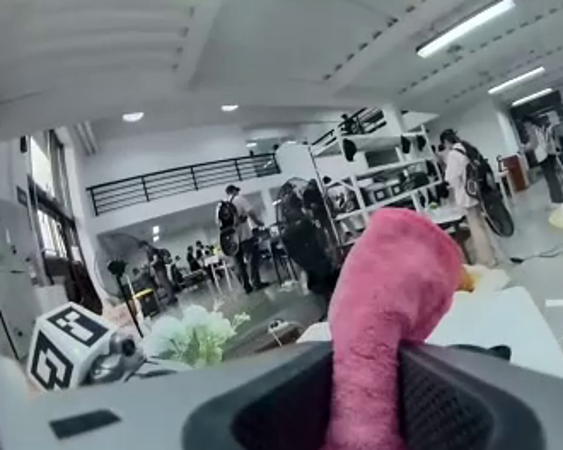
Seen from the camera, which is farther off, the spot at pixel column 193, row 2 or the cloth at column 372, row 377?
the spot at pixel column 193, row 2
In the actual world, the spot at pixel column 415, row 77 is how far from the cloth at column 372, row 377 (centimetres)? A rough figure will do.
495 centimetres
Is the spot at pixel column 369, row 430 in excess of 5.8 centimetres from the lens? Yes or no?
yes
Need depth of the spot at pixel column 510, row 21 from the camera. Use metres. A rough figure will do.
1.95 metres
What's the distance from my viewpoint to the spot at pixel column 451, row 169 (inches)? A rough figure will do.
82 inches
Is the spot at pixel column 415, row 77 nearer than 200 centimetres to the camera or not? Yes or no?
no
